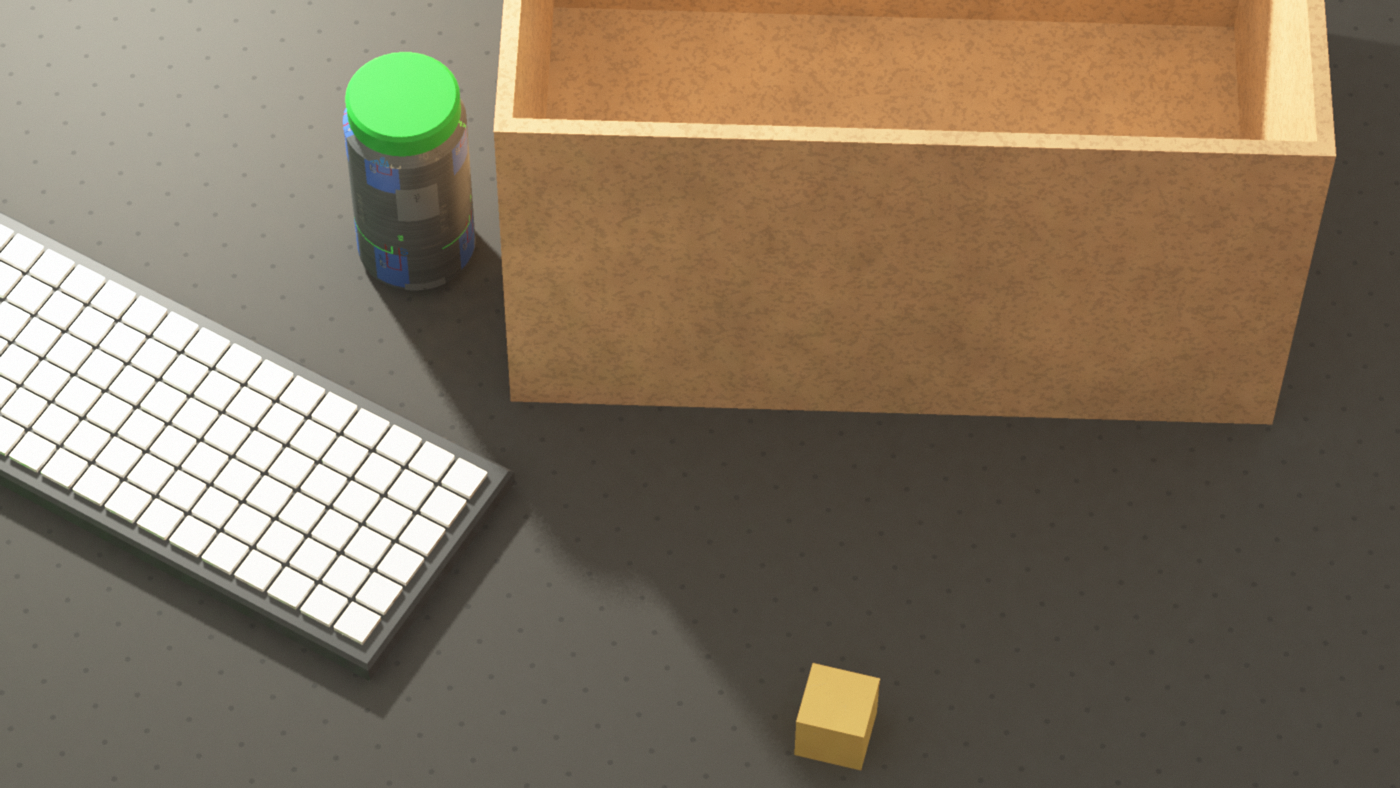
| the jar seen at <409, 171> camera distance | 1.86 m |
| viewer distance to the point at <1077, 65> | 2.03 m |
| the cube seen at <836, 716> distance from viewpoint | 1.77 m |
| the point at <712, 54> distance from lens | 2.03 m |
